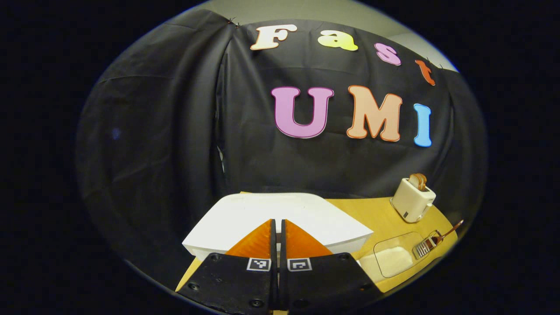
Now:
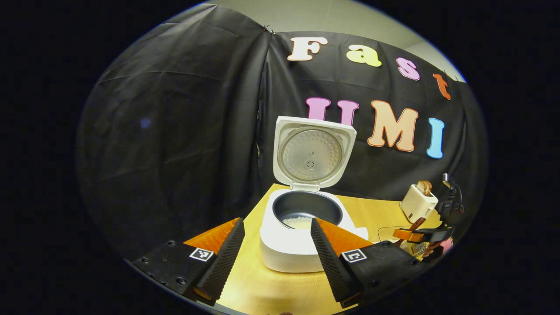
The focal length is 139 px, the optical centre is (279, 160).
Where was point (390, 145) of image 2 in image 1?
[373, 135]
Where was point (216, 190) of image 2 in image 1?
[178, 205]
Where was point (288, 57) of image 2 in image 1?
[252, 47]
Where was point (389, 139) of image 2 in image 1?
[372, 129]
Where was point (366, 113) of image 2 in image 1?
[343, 100]
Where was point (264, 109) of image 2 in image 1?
[223, 106]
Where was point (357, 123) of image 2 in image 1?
[333, 113]
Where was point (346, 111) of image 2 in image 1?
[319, 100]
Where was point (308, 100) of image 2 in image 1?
[273, 91]
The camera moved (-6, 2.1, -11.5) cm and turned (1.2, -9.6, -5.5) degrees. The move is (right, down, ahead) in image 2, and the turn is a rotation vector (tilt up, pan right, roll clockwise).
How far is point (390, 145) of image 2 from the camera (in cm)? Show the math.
Same point in image 1: (373, 135)
Lens distortion: too large to triangulate
Estimated depth ~ 57.8 cm
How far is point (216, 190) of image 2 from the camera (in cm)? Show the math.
Same point in image 1: (178, 205)
Lens distortion: too large to triangulate
Estimated depth ~ 63.8 cm
